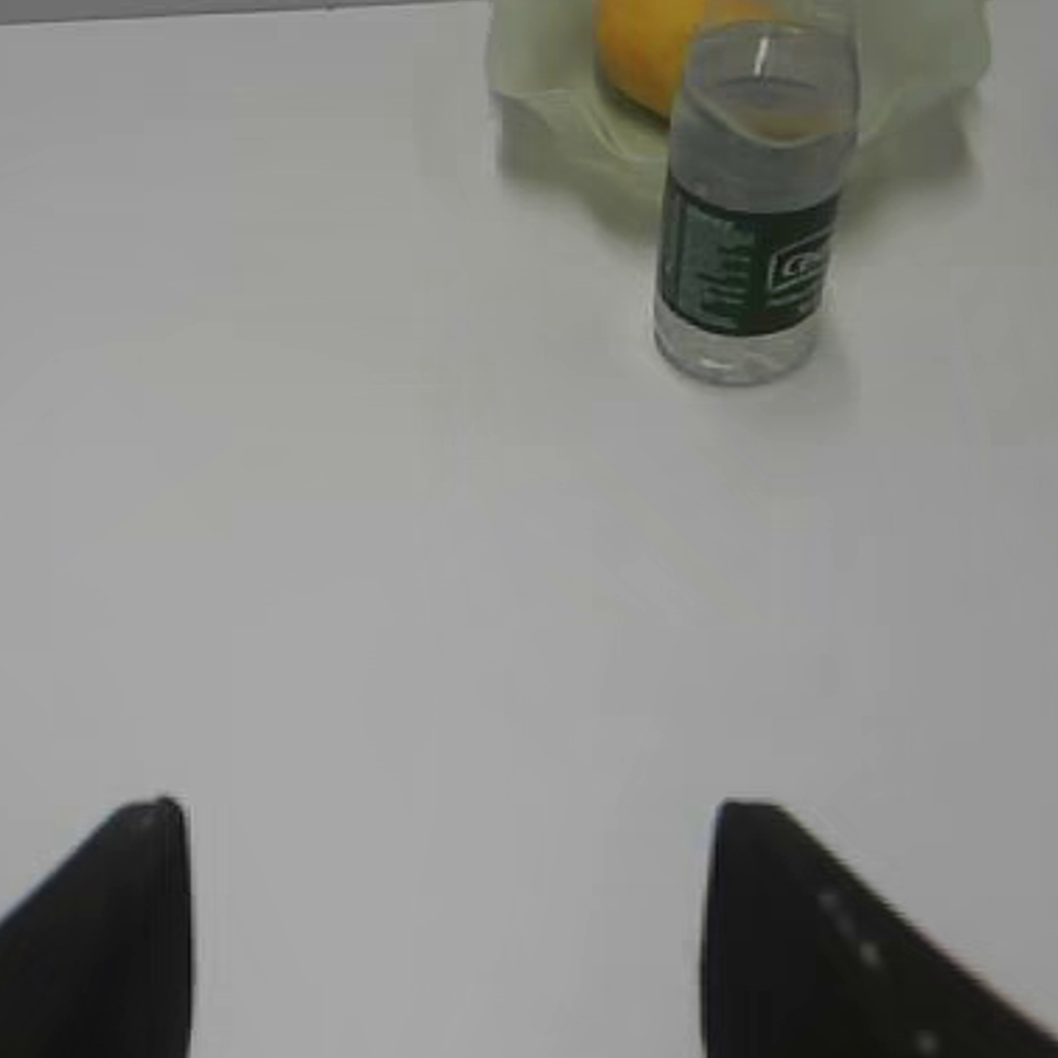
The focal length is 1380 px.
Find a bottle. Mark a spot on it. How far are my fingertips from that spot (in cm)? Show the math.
Where the fingertips would meet: at (438, 898), depth: about 12.0 cm
Bottle: at (770, 88), depth: about 42.3 cm
Ahead = object depth - fingertip depth = 42.3 - 12.0 = 30.3 cm
Right of the fingertips: about 10.7 cm
Down from the fingertips: about -16.8 cm
Total distance = sqrt(ahead^2 + right^2 + down^2) = sqrt(30.3^2 + 10.7^2 + (-16.8)^2) = 36.3 cm
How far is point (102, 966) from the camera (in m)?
0.092
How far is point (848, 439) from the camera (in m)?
0.479
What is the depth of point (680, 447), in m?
0.482
